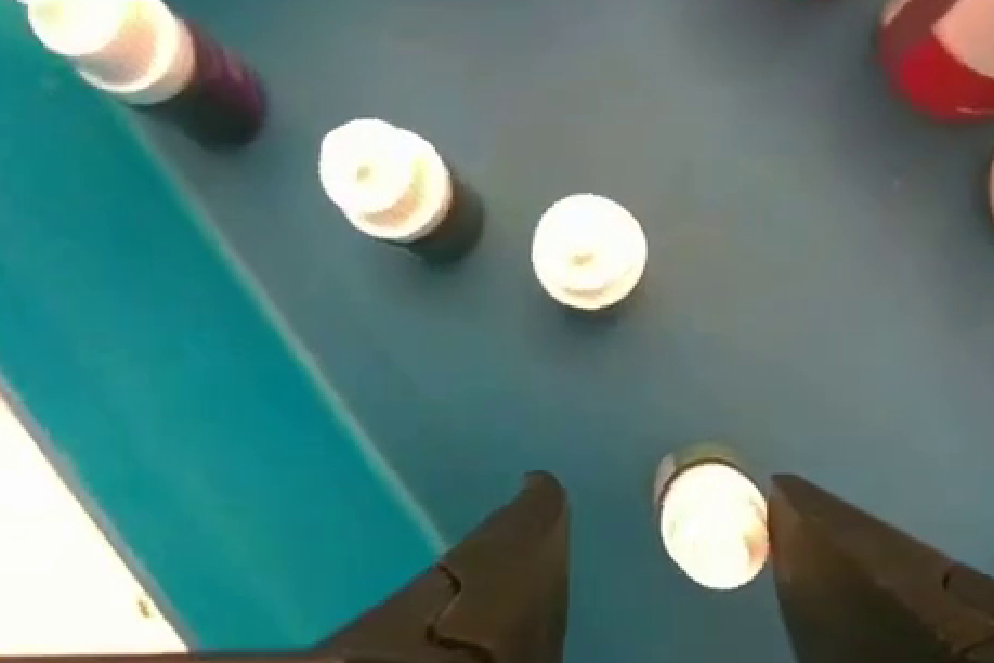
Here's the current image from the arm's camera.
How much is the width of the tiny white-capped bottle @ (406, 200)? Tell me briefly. That'd be about 0.7 inches.
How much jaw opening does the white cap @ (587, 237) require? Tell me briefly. Probably around 0.7 inches.
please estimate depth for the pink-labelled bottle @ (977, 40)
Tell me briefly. Roughly 4.5 inches from the viewpoint.
